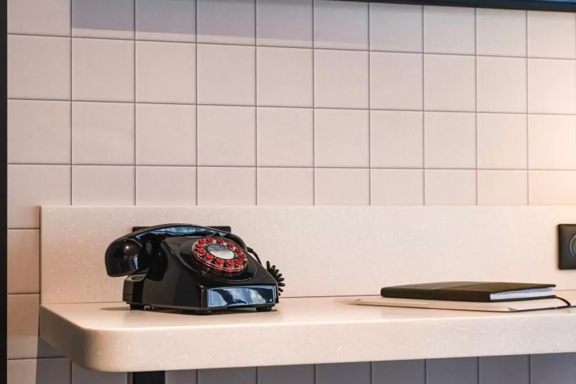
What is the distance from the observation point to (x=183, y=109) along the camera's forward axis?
1727 millimetres

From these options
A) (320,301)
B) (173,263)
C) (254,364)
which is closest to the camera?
(254,364)

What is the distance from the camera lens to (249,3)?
177cm

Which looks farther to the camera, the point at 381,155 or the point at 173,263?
the point at 381,155

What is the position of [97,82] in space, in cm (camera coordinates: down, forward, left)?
(-20, 169, 35)

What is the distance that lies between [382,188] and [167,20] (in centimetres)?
52

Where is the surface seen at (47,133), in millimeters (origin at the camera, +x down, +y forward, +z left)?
(-104, 1659, 429)

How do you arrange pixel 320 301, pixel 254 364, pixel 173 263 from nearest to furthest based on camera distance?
pixel 254 364, pixel 173 263, pixel 320 301

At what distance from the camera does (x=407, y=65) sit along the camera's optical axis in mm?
1835

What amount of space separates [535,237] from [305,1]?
0.65m

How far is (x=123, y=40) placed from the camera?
1.70m

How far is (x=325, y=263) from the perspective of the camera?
1731 millimetres

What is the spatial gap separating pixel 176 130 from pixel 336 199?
1.09ft

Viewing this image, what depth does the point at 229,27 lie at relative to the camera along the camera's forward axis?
175 cm

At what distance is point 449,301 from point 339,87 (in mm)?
593

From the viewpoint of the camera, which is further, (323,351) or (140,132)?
(140,132)

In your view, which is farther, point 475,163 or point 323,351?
point 475,163

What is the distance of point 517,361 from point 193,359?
99 cm

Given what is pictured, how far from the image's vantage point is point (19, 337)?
5.38ft

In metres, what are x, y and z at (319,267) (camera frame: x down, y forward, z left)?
(0.14, 1.73, -0.06)

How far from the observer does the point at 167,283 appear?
4.40ft

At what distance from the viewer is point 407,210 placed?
179 centimetres

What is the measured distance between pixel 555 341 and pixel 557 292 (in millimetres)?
617
